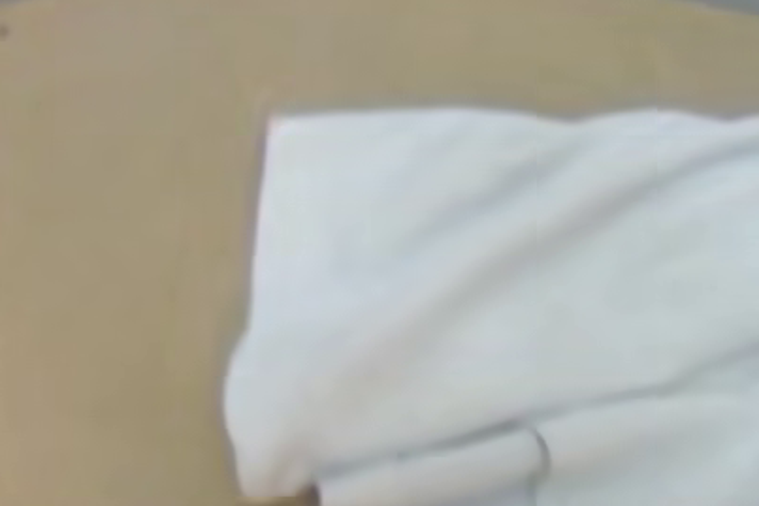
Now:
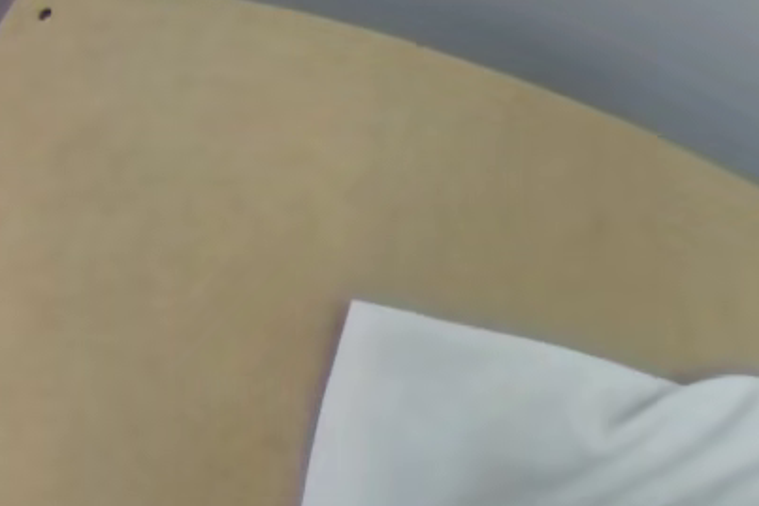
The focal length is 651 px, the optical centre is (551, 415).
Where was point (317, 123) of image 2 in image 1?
[229, 23]
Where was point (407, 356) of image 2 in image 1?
[330, 145]
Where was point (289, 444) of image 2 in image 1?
[238, 236]
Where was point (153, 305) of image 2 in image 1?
[115, 170]
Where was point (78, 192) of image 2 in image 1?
[48, 120]
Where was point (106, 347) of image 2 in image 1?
[80, 209]
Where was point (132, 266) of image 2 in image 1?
[96, 151]
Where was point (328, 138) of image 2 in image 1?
[240, 29]
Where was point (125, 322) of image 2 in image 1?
[94, 188]
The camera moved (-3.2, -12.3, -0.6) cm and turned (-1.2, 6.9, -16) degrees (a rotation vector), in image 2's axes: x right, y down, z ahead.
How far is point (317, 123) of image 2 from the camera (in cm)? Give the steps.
In image 1: (229, 23)
Lens distortion: too large to triangulate
Estimated depth ≈ 23.8 cm
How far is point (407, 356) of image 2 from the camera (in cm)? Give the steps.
In image 1: (330, 145)
Lens distortion: too large to triangulate
Estimated depth ≈ 24.0 cm
